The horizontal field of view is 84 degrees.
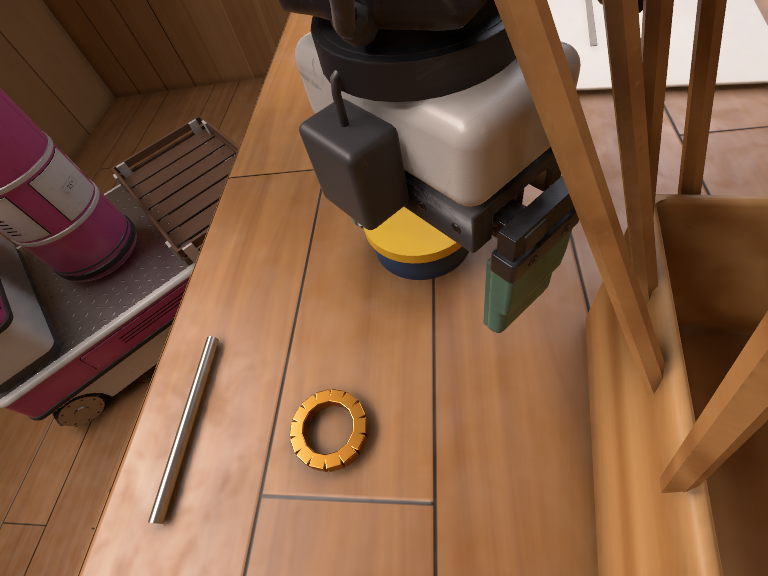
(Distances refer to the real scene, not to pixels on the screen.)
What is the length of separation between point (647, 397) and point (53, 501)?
4.606 ft

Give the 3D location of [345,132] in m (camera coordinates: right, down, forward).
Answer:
(-0.013, -0.052, 0.140)

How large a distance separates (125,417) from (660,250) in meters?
1.353

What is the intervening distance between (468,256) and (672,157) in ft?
0.723

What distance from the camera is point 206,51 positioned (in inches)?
78.96

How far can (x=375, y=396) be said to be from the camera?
31.8 cm

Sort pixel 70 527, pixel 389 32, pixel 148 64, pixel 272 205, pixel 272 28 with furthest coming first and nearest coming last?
pixel 148 64 > pixel 272 28 > pixel 70 527 > pixel 272 205 > pixel 389 32

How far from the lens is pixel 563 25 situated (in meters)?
0.540

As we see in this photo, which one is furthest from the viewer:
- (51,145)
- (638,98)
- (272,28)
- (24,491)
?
(272,28)

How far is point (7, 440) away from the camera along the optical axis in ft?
3.944

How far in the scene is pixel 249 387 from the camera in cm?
34.0

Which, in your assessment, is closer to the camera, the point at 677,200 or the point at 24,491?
the point at 677,200

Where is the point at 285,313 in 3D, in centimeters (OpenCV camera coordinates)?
(-8.7, 2.3, 37.4)

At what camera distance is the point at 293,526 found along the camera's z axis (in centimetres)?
27.9

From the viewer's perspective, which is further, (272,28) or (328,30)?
(272,28)

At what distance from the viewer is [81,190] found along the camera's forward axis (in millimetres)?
1006

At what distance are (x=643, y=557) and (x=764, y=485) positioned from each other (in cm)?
12.6

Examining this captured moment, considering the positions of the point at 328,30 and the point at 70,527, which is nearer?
the point at 328,30

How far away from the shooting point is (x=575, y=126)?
0.109 m

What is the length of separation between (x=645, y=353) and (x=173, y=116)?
233.8 cm

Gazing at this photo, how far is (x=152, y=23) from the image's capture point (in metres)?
1.913

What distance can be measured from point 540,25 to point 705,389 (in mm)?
277

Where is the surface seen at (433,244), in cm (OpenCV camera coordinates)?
(4.0, -3.5, 33.8)
